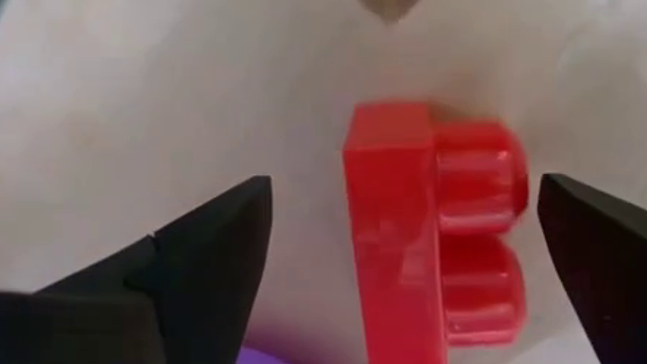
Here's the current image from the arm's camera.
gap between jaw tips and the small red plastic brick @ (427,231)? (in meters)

0.012 meters

